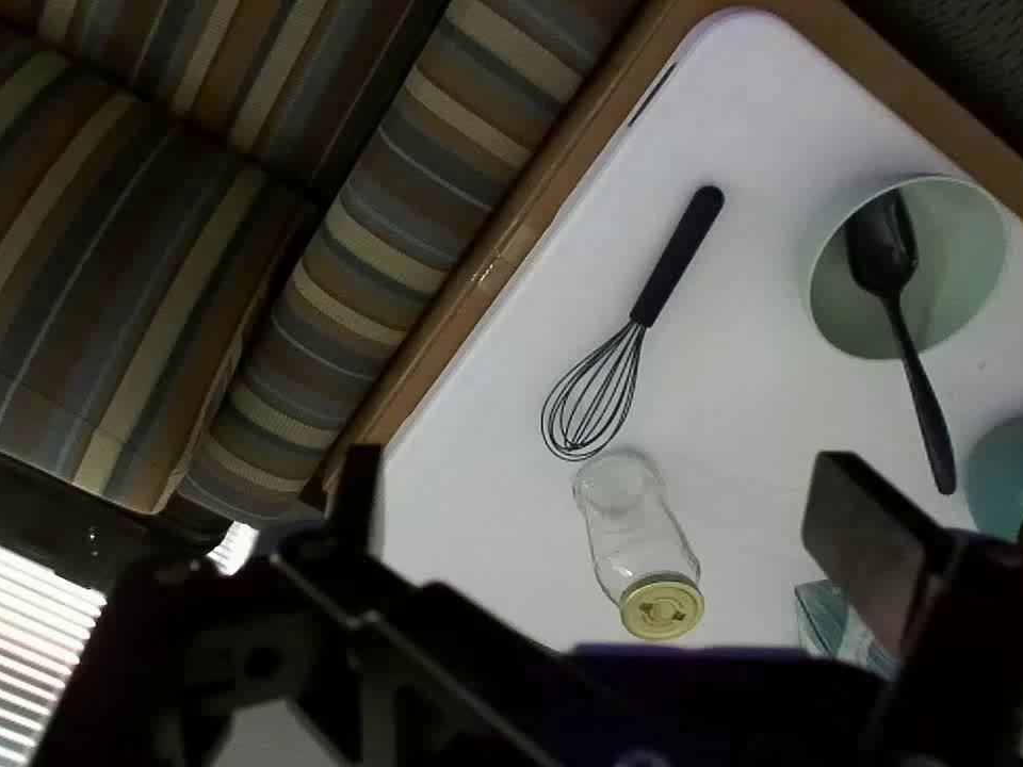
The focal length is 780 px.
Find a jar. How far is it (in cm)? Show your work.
Pixel: (632, 528)
Edges: (593, 565), (681, 527)
Size in pixels = √((681 − 593)² + (565 − 527)²) = 96 px
Real size ≈ 8.2 cm
Distance = focal length × real size / size in pixels = 780 × 8.2 / 96 = 66.6 cm
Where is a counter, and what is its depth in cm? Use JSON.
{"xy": [521, 228], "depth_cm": 69.0}
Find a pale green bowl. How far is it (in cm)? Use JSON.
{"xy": [969, 256], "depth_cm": 62.3}
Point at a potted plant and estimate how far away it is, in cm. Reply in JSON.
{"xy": [1017, 468], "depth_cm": 72.3}
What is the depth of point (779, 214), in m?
0.649
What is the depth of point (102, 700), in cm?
8.3
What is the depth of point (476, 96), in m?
0.649
